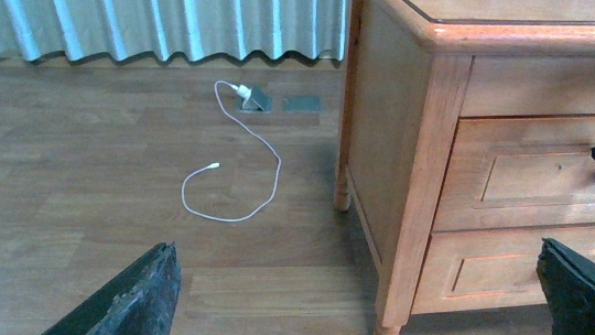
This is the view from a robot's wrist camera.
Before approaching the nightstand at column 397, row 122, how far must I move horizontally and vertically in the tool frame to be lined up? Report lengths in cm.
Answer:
10 cm to the right; 14 cm down
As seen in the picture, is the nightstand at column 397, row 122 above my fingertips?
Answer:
Yes
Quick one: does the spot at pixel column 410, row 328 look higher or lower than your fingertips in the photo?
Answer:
Lower
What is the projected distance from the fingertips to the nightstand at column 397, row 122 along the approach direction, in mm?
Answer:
About 394 mm
